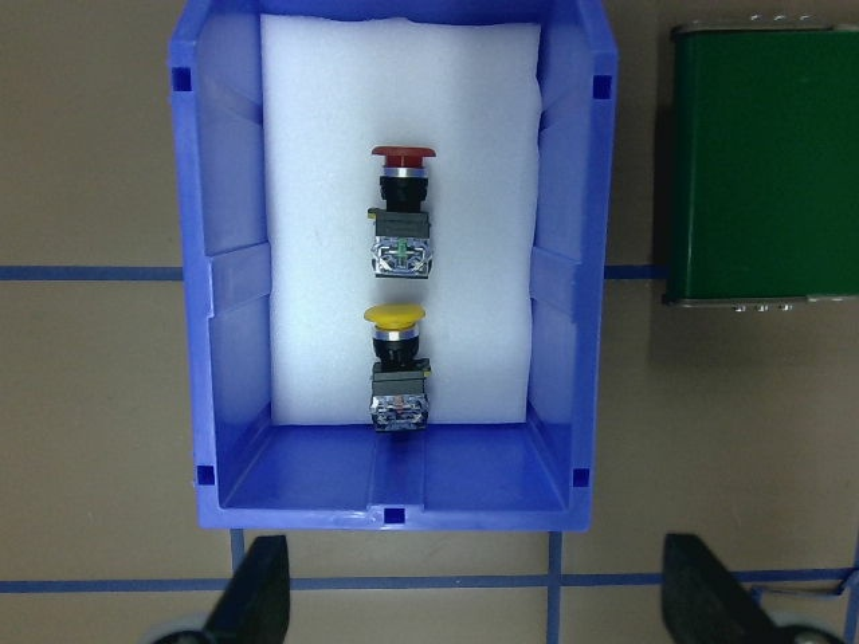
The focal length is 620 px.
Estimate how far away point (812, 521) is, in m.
0.478
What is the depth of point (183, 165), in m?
0.285
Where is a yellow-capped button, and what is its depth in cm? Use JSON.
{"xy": [389, 315], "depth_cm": 38.0}
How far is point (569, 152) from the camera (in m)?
0.322
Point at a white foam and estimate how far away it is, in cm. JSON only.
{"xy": [353, 87], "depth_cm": 38.3}
